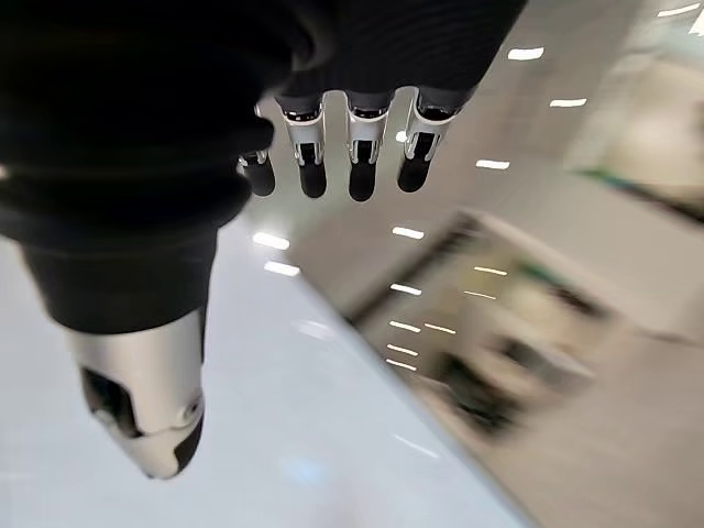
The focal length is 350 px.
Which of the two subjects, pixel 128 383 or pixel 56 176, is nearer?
pixel 56 176

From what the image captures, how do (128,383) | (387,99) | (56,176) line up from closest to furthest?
(56,176) → (128,383) → (387,99)

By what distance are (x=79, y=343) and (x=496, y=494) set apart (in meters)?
0.650

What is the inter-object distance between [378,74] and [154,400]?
0.090 m

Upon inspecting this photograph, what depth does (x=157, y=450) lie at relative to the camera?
0.304ft

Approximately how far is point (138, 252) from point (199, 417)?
2.40 inches

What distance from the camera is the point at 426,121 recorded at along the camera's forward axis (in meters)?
0.126

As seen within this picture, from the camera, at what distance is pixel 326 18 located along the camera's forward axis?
64 mm

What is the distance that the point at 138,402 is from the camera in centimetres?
7.6

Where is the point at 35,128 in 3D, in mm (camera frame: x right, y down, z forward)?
(-40, -20, 46)

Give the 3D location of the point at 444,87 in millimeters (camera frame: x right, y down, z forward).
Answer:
(27, -46, 84)

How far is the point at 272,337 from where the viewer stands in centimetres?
64.5

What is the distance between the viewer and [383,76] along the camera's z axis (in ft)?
0.262

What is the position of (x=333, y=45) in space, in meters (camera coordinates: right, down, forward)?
(0.000, -0.048, 0.071)

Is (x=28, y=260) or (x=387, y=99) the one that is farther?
(x=387, y=99)

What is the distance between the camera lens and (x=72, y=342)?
64mm

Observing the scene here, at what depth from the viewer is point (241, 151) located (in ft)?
0.206

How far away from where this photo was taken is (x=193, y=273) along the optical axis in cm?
6.7

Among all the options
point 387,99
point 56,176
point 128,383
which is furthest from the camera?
point 387,99

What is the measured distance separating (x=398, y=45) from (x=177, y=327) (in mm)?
74

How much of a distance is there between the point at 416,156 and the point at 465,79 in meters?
0.066

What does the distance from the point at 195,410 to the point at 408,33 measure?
0.338ft
